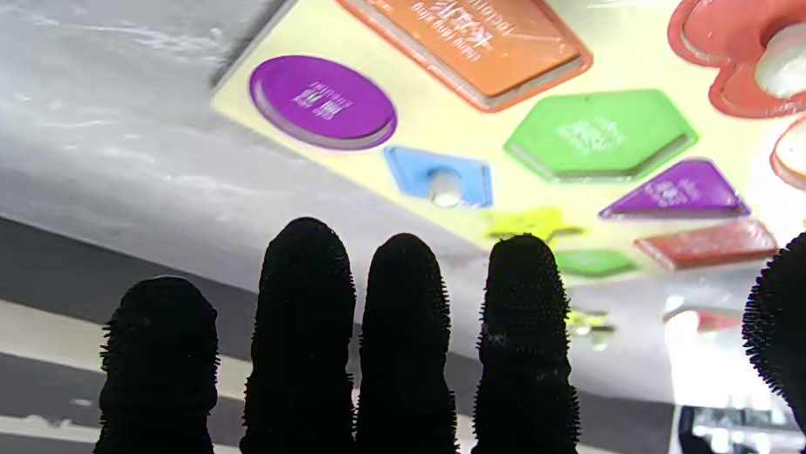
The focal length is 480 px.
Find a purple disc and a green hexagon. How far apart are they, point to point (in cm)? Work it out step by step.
Purple disc: pixel (317, 100), depth ≈ 15.6 cm
Green hexagon: pixel (601, 135), depth ≈ 15.0 cm
Difference across the image ≈ 9.1 cm
Depth difference = 15.6 - 15.0 = 0.6 cm
Total distance = sqrt(difference across the image^2 + depth difference^2) = sqrt(9.1^2 + 0.6^2) = 9.1 cm
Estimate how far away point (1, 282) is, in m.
0.370
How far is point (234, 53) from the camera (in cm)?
14.7
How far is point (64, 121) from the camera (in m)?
0.207
